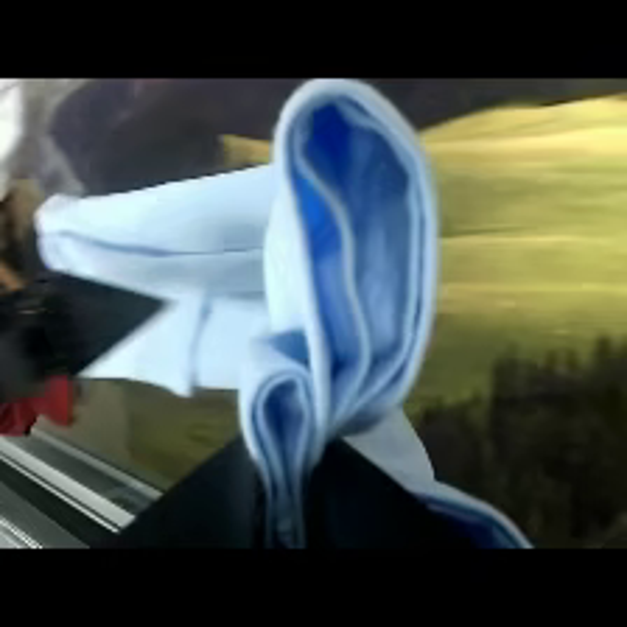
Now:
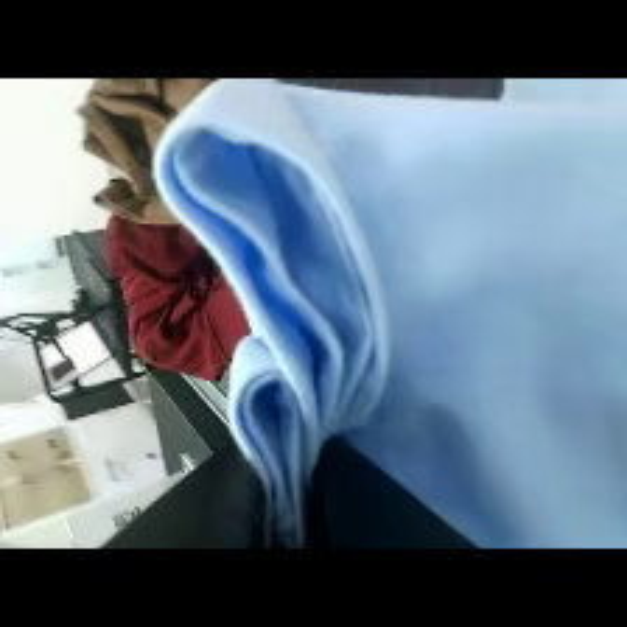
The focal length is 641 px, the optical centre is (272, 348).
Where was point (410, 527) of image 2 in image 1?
on the gripper
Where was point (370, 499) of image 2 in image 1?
on the gripper
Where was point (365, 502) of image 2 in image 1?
on the gripper
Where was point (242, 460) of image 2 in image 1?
on the gripper
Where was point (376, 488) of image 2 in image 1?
on the gripper
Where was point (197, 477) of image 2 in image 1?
on the gripper
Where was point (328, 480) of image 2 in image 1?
on the gripper
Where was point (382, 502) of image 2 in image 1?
on the gripper
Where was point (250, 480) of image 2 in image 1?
on the gripper
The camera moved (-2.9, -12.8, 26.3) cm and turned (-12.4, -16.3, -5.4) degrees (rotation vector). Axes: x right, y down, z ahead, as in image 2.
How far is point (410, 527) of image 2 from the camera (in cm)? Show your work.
Match in image 1: it moves with the camera, so can't triangulate
Depth by eye ~ 10.3 cm
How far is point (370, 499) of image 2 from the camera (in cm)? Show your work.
Match in image 1: it moves with the camera, so can't triangulate
Depth by eye ~ 11.4 cm
